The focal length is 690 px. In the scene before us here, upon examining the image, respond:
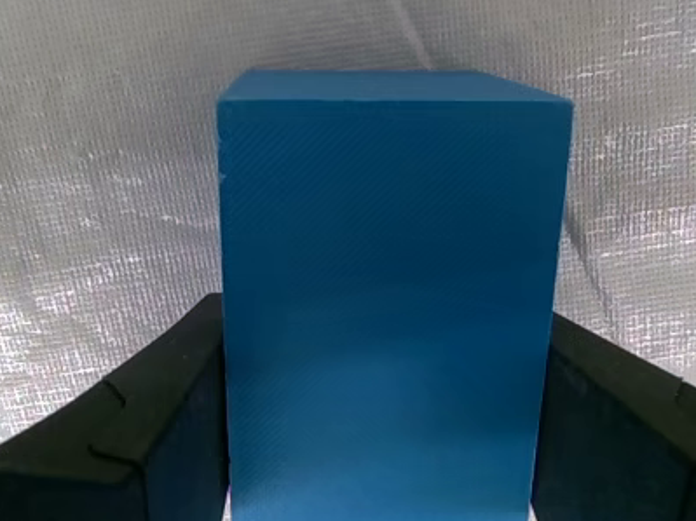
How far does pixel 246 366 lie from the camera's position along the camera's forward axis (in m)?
0.083

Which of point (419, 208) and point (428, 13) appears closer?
point (419, 208)

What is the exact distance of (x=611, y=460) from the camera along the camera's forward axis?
0.239ft

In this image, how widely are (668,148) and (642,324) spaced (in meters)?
0.032

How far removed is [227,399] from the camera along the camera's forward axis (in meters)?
0.085

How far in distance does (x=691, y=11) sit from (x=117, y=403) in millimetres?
102

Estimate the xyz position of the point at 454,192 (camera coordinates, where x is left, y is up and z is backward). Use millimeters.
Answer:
(-12, 8, -77)

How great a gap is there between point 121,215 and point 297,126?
0.051m

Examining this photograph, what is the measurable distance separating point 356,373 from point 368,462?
13 millimetres

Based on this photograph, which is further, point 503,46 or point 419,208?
point 503,46

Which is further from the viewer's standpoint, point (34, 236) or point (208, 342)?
point (34, 236)

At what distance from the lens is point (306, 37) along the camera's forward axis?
0.106 metres

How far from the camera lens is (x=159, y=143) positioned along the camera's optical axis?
0.110 metres

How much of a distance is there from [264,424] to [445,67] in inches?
2.43

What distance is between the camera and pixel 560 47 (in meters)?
0.109

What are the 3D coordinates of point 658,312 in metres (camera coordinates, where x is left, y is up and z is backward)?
(-0.055, -0.009, -0.125)

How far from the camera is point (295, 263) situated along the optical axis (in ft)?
0.260

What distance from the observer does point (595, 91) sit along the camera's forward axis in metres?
0.112

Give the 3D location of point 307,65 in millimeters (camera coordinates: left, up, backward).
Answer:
(6, 31, -107)

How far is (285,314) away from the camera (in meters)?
0.081

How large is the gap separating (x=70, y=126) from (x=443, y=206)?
6.5 cm
